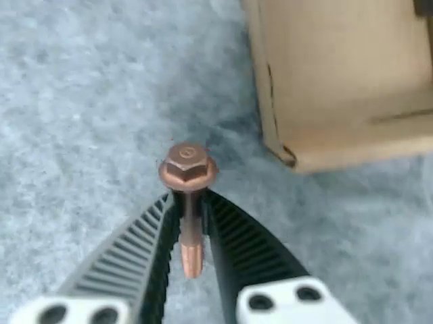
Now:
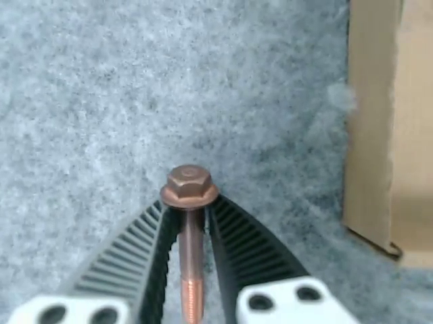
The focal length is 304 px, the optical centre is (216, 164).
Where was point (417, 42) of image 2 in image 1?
out of view
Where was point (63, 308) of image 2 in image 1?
on the gripper
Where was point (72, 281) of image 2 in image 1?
on the gripper
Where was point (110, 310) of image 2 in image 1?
on the gripper
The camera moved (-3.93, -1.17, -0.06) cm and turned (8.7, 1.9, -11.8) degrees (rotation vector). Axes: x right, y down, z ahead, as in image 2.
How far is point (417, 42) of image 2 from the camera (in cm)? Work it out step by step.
Same point in image 1: out of view, so can't triangulate
Estimated depth ≈ 13.5 cm
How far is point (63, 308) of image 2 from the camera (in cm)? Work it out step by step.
Same point in image 1: it moves with the camera, so can't triangulate
Estimated depth ≈ 7.0 cm
